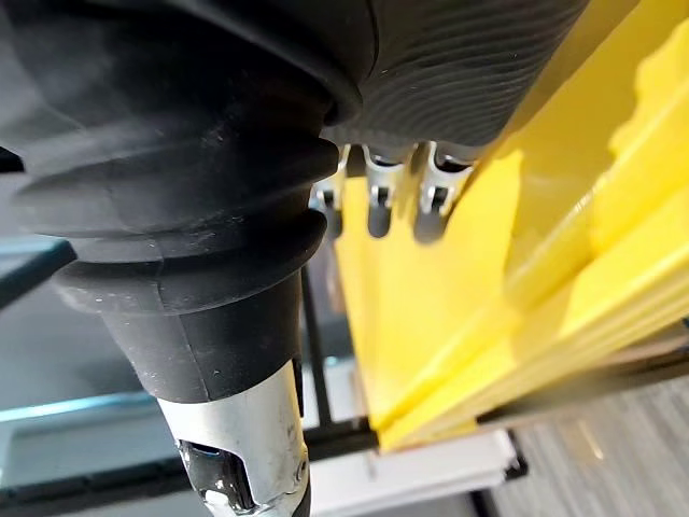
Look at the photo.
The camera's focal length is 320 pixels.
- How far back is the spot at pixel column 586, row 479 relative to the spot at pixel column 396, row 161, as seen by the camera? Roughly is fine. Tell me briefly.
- My estimate is 29 inches.
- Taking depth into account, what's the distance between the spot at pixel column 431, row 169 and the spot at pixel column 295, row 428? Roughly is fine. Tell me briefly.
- Around 4 inches.
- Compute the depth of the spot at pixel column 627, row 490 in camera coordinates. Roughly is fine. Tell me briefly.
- Its depth is about 31 inches.
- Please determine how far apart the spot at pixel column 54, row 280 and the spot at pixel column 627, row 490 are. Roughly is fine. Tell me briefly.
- 47 inches
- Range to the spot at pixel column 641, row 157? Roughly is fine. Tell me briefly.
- It's roughly 3 inches from the lens.
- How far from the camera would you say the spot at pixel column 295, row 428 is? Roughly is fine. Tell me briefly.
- Looks like 4 inches.
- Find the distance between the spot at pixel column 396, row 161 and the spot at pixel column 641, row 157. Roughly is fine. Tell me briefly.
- That's roughly 3 inches.
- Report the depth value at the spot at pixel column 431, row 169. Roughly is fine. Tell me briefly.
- About 5 inches.
